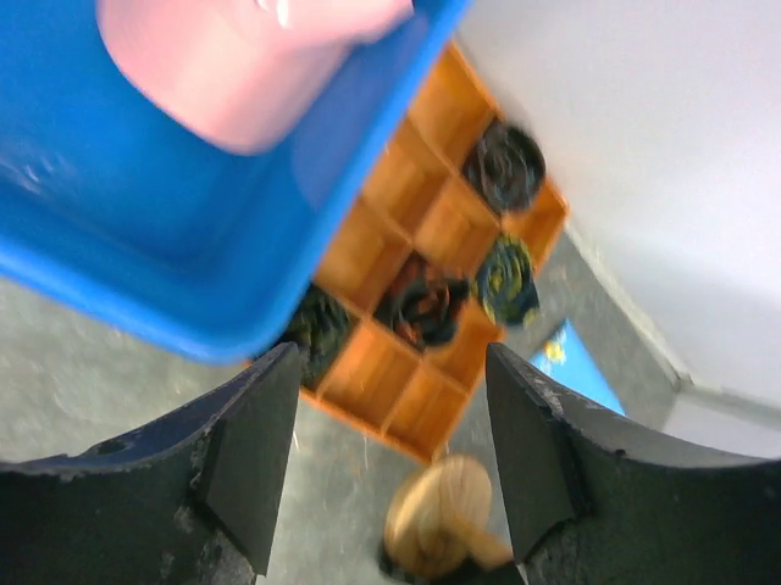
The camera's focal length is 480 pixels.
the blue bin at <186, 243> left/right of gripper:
left
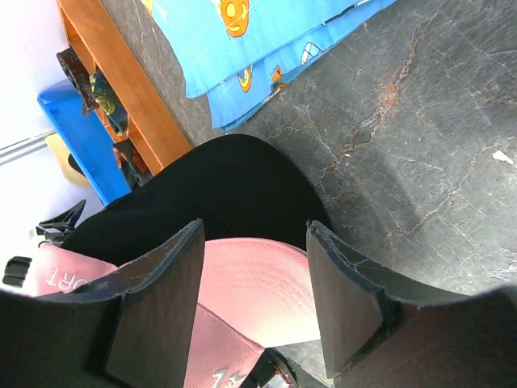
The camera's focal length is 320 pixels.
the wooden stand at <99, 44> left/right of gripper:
left
